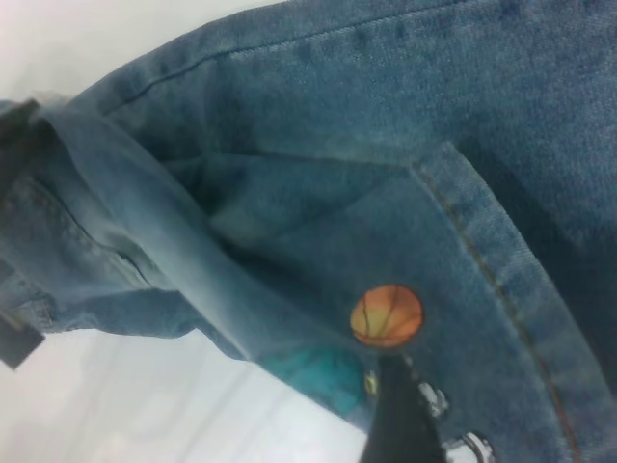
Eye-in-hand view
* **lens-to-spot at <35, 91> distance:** 40 centimeters.
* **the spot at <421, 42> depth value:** 24 centimeters.
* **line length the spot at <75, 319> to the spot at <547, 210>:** 29 centimeters.
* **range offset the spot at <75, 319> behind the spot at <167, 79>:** 6 centimeters.
